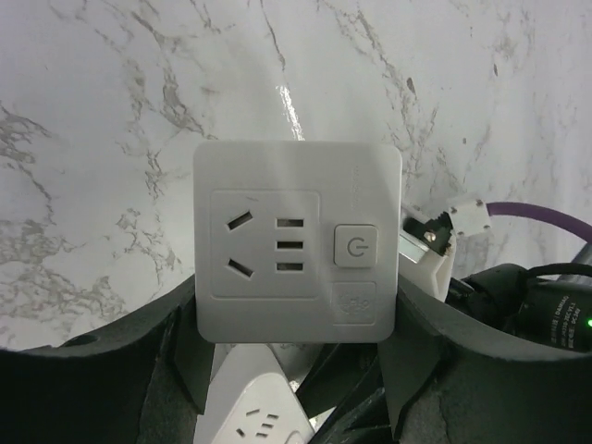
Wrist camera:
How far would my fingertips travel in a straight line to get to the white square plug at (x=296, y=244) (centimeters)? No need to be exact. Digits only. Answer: 5
